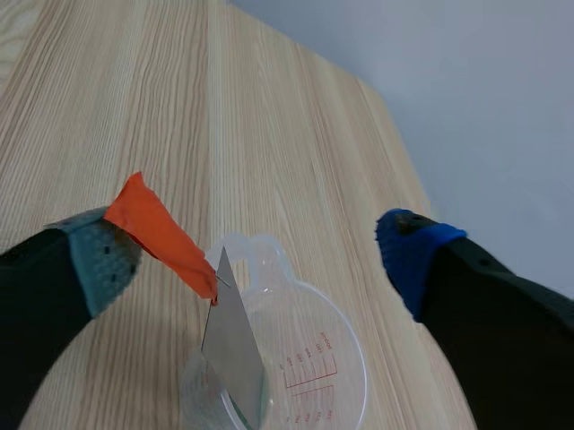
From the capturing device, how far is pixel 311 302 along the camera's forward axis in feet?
0.730

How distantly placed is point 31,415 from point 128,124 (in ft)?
0.756

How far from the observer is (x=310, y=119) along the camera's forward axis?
1.708 ft

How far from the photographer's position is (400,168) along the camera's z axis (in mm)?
613

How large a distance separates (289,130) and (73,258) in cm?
40.4

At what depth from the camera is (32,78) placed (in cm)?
28.5

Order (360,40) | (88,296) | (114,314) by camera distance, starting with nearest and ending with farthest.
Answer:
(88,296)
(114,314)
(360,40)

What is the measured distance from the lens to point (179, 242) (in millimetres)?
100

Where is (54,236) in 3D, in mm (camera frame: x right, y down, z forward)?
(-57, 6, 83)

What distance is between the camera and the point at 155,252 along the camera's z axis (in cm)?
9.3

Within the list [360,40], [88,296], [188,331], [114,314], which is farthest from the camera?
[360,40]

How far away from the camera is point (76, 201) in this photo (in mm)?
250

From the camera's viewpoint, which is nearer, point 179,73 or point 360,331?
point 360,331

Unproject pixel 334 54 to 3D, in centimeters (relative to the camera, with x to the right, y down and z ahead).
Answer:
(8.8, -33.6, 73.8)

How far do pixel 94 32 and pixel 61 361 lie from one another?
32.2cm

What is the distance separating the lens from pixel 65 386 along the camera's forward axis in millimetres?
190

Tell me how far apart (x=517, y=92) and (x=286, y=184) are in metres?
0.546

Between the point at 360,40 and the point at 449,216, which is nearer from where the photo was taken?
the point at 360,40

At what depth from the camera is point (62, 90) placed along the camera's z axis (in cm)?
29.5

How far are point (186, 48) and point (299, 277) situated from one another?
0.316 meters

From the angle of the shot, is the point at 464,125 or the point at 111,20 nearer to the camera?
the point at 111,20

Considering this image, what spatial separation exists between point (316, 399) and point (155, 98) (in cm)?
31.2

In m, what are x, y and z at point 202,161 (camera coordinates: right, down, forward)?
(-0.088, -0.050, 0.345)
